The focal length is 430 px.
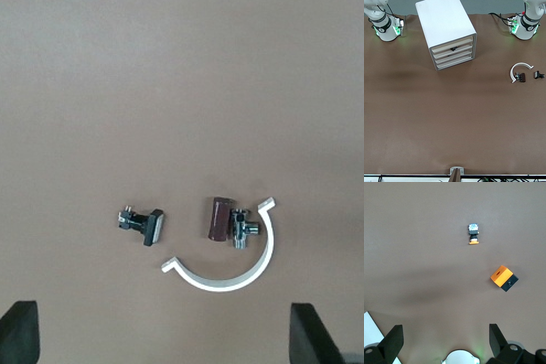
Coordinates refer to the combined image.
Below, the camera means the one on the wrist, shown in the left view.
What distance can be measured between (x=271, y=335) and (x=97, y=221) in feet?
1.087

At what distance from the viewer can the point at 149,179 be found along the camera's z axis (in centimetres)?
64.7

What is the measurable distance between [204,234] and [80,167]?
0.214 metres

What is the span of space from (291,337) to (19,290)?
2.107ft

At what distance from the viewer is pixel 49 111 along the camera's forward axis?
63.6 cm

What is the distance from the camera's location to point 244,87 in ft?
1.993

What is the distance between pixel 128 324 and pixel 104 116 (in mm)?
337

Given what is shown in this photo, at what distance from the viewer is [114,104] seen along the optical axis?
2.057 ft

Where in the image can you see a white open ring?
[223, 285]

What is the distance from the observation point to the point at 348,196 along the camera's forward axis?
0.630 meters

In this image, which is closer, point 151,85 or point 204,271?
point 151,85

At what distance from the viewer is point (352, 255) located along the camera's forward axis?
0.649 m

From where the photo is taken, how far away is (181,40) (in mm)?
600

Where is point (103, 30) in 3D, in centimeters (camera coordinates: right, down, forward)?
(-11.3, -21.7, 60.5)

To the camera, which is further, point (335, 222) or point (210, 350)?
point (210, 350)

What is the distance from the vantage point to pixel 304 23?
0.582 metres

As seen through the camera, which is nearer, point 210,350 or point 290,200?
point 290,200

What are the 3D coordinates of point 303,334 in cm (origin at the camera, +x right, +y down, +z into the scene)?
(3.7, 4.7, 13.2)
